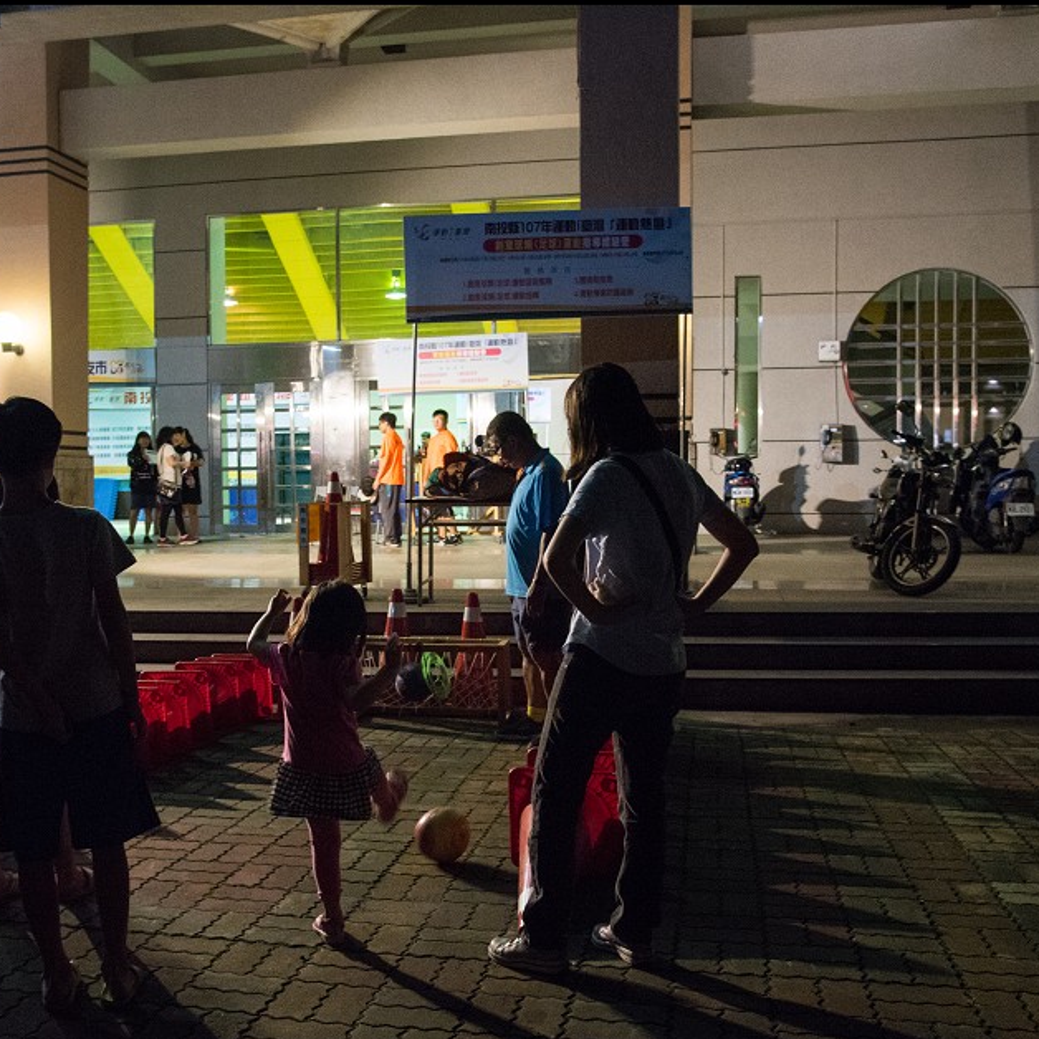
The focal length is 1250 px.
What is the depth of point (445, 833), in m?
4.836
